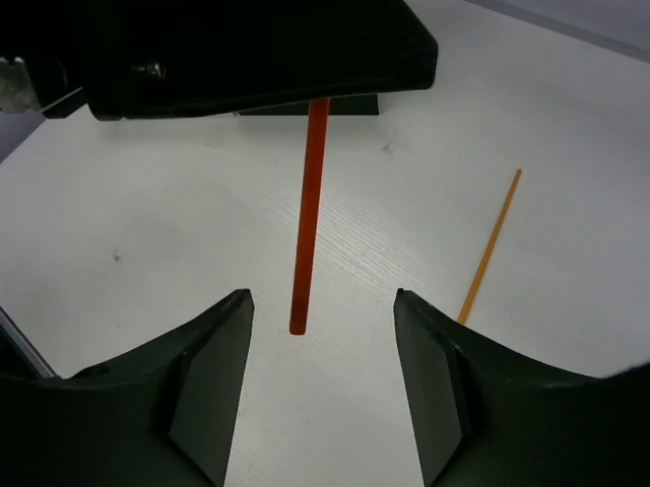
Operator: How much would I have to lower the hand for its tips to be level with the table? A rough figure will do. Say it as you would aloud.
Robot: Two hundred sixty-four millimetres.
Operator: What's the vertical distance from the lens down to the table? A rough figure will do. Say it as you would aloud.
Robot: Four hundred seven millimetres.
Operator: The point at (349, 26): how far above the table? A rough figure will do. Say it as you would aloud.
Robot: Three hundred thirty-six millimetres.
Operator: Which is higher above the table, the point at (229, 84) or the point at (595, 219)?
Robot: The point at (229, 84).
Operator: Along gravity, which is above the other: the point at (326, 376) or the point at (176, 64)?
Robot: The point at (176, 64).
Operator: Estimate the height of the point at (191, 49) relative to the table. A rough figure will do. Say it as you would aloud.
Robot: Three hundred forty-five millimetres.
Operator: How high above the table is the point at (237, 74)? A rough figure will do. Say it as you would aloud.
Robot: Three hundred thirty-eight millimetres.
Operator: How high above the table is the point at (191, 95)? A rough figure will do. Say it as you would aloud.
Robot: Three hundred thirty-eight millimetres.
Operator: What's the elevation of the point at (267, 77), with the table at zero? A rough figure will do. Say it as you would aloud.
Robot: Three hundred thirty-five millimetres.
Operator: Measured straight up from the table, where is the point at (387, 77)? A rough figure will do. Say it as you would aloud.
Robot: Three hundred twenty-three millimetres.
